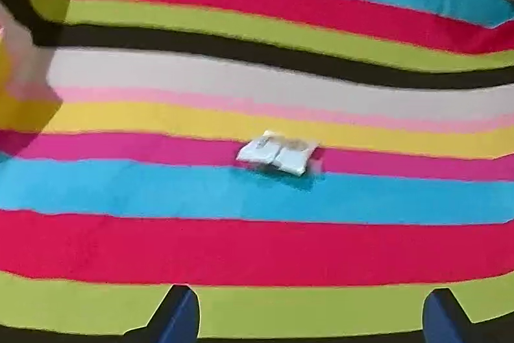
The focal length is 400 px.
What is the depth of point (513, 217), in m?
0.431
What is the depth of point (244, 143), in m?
0.412
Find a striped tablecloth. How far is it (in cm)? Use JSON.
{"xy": [250, 246], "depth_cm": 32.3}
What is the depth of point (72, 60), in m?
0.413
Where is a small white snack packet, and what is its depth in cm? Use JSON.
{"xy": [279, 152], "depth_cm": 37.3}
